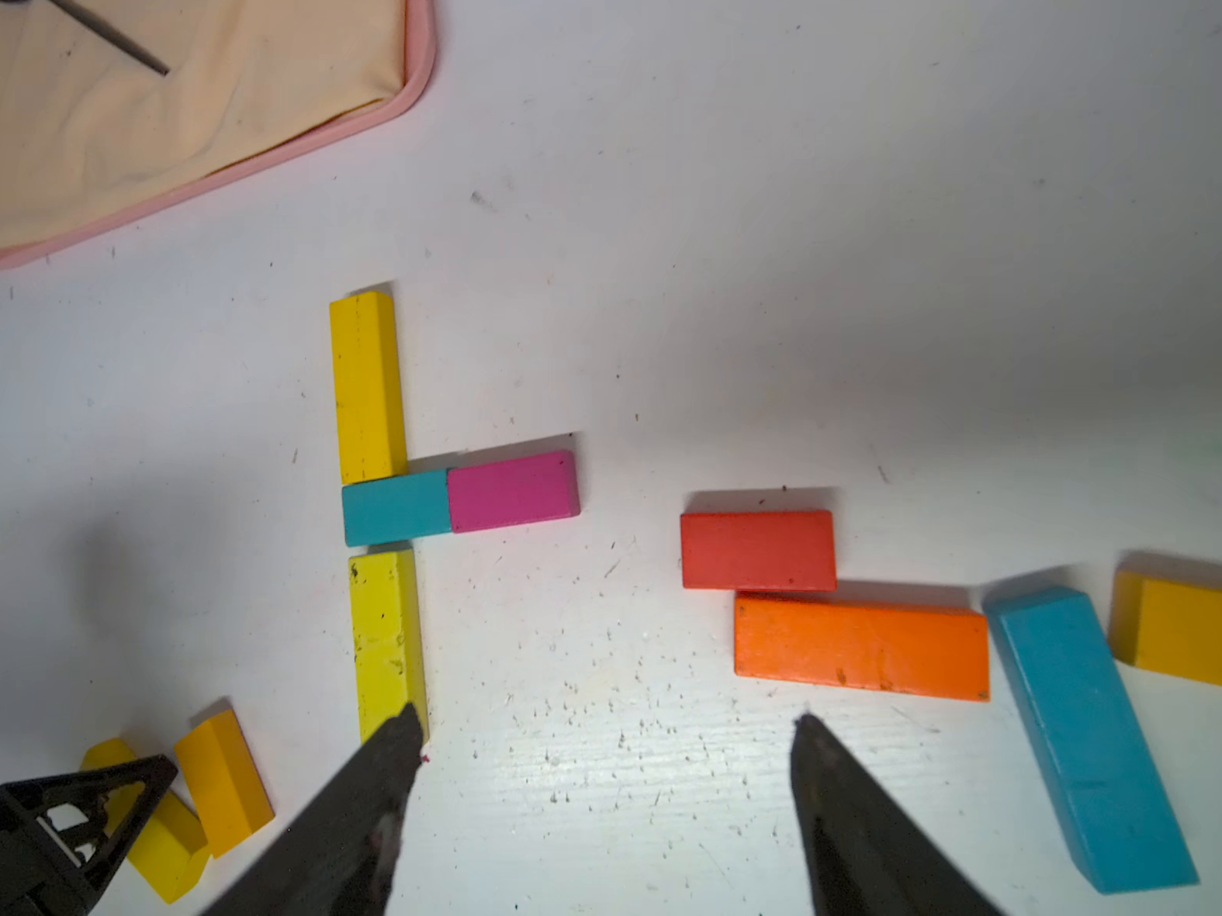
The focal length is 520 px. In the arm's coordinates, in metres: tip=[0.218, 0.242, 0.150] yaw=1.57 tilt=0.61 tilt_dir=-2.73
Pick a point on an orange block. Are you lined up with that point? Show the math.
Orange block: at (874, 646)
Spot straight below the gripper: (679, 601)
Error right in the image: about 0.075 m
Error up in the image: about -0.010 m
Image right, in the arm's axes = (cos(yaw), sin(yaw)) = (cos(1.57), sin(1.57)) = (0.001, 1.000)
Image up, in the arm's axes = (-sin(yaw), cos(yaw)) = (-1.000, 0.001)
Move = error right * image right + error up * image up = 0.075 * (0.001, 1.000) + (-0.010) * (-1.000, 0.001) = (0.010, 0.075) m
Target = tip + move = (0.218, 0.242) + (0.010, 0.075) = (0.228, 0.317) m
Length of the move = sqrt(0.010^2 + 0.075^2) = 0.076 m
Lined up (within 0.02 m)? 0.076 >= 0.02, so no
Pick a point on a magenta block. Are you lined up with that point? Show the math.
Magenta block: at (522, 491)
Spot straight below the gripper: (679, 601)
Error right in the image: about -0.068 m
Error up in the image: about 0.044 m
Image right, in the arm's axes = (cos(yaw), sin(yaw)) = (cos(1.57), sin(1.57)) = (0.001, 1.000)
Image up, in the arm's axes = (-sin(yaw), cos(yaw)) = (-1.000, 0.001)
Move = error right * image right + error up * image up = -0.068 * (0.001, 1.000) + 0.044 * (-1.000, 0.001) = (-0.044, -0.068) m
Target = tip + move = (0.218, 0.242) + (-0.044, -0.068) = (0.174, 0.174) m
Length of the move = sqrt((-0.044)^2 + (-0.068)^2) = 0.081 m
Lined up (within 0.02 m)? 0.081 >= 0.02, so no
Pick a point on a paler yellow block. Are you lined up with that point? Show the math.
Paler yellow block: at (170, 849)
Spot straight below the gripper: (679, 601)
Error right in the image: about -0.267 m
Error up in the image: about -0.135 m
Image right, in the arm's axes = (cos(yaw), sin(yaw)) = (cos(1.57), sin(1.57)) = (0.001, 1.000)
Image up, in the arm's axes = (-sin(yaw), cos(yaw)) = (-1.000, 0.001)
Move = error right * image right + error up * image up = -0.267 * (0.001, 1.000) + (-0.135) * (-1.000, 0.001) = (0.135, -0.267) m
Target = tip + move = (0.218, 0.242) + (0.135, -0.267) = (0.353, -0.025) m
Length of the move = sqrt(0.135^2 + (-0.267)^2) = 0.299 m
Lined up (within 0.02 m)? 0.299 >= 0.02, so no
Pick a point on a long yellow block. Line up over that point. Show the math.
Long yellow block: at (382, 575)
Spot straight below the gripper: (679, 601)
Error right in the image: about -0.141 m
Error up in the image: about 0.006 m
Image right, in the arm's axes = (cos(yaw), sin(yaw)) = (cos(1.57), sin(1.57)) = (0.001, 1.000)
Image up, in the arm's axes = (-sin(yaw), cos(yaw)) = (-1.000, 0.001)
Move = error right * image right + error up * image up = -0.141 * (0.001, 1.000) + 0.006 * (-1.000, 0.001) = (-0.006, -0.141) m
Target = tip + move = (0.218, 0.242) + (-0.006, -0.141) = (0.212, 0.101) m
Length of the move = sqrt((-0.006)^2 + (-0.141)^2) = 0.141 m
Already lined up (within 0.02 m)? 0.141 >= 0.02, so no
